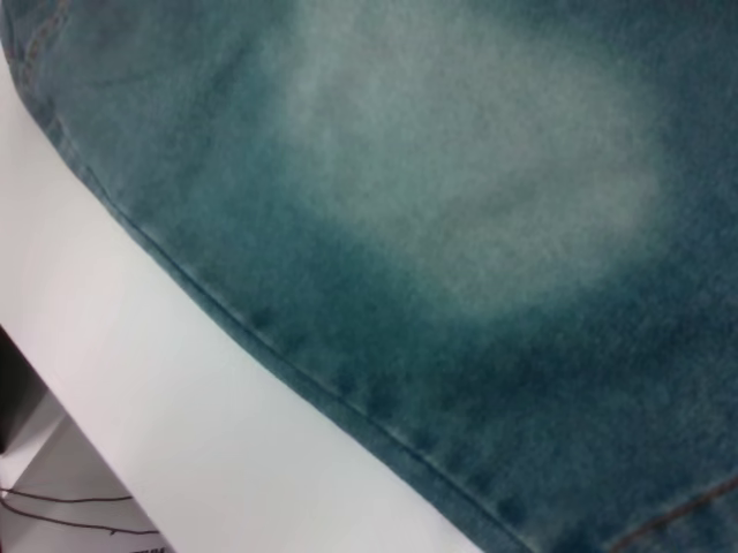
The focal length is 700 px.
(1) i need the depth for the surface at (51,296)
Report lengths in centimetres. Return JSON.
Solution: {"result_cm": 36.7}
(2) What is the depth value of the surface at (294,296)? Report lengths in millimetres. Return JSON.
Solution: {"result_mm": 283}
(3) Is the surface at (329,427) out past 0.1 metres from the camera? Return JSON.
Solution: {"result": true}
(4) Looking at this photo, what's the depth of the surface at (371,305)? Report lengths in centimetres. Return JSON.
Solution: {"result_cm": 26.3}
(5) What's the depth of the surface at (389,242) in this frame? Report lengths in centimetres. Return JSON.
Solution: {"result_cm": 26.3}
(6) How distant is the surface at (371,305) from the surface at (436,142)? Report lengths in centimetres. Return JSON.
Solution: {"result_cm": 6.6}
